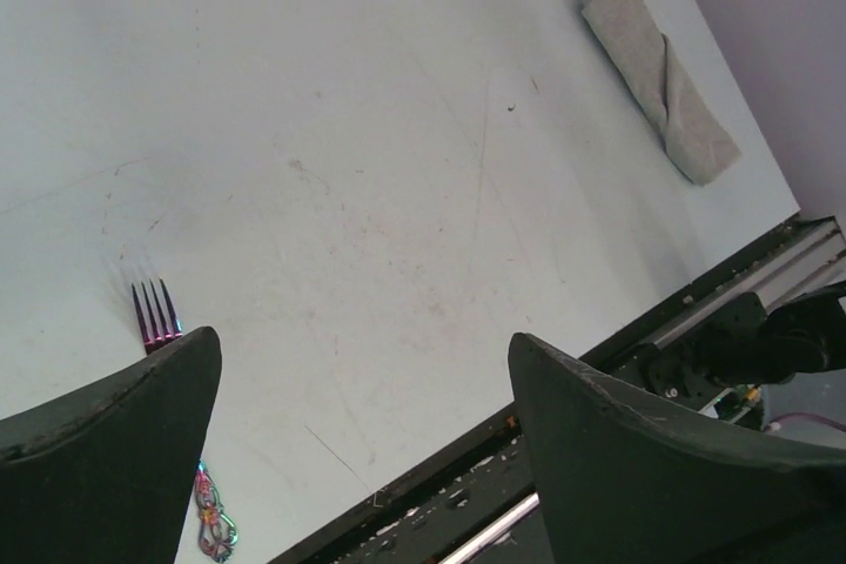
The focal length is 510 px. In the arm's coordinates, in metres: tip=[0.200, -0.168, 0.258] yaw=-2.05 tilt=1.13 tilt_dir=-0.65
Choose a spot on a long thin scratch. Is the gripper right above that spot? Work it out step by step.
Long thin scratch: at (314, 431)
Where the gripper would land: (253, 375)
Gap right in the image: about 0.048 m
Gap up in the image: about -0.043 m
Image right, in the arm's axes = (cos(yaw), sin(yaw)) = (cos(-2.05), sin(-2.05)) = (-0.461, -0.887)
Image up, in the arm's axes = (-sin(yaw), cos(yaw)) = (0.887, -0.461)
Move = gap right * image right + gap up * image up = 0.048 * (-0.461, -0.887) + (-0.043) * (0.887, -0.461) = (-0.060, -0.023) m
New position = tip + move = (0.200, -0.168) + (-0.060, -0.023) = (0.140, -0.191) m
Distance to move = sqrt((-0.060)^2 + (-0.023)^2) = 0.064 m
Lined up (within 0.02 m)? 0.064 >= 0.02, so no
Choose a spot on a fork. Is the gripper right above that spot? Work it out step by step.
Fork: at (150, 331)
Where the gripper would land: (253, 375)
Gap right in the image: about -0.074 m
Gap up in the image: about 0.029 m
Image right, in the arm's axes = (cos(yaw), sin(yaw)) = (cos(-2.05), sin(-2.05)) = (-0.461, -0.887)
Image up, in the arm's axes = (-sin(yaw), cos(yaw)) = (0.887, -0.461)
Move = gap right * image right + gap up * image up = -0.074 * (-0.461, -0.887) + 0.029 * (0.887, -0.461) = (0.060, 0.052) m
New position = tip + move = (0.200, -0.168) + (0.060, 0.052) = (0.260, -0.116) m
Distance to move = sqrt(0.060^2 + 0.052^2) = 0.079 m
Lined up (within 0.02 m)? 0.079 >= 0.02, so no
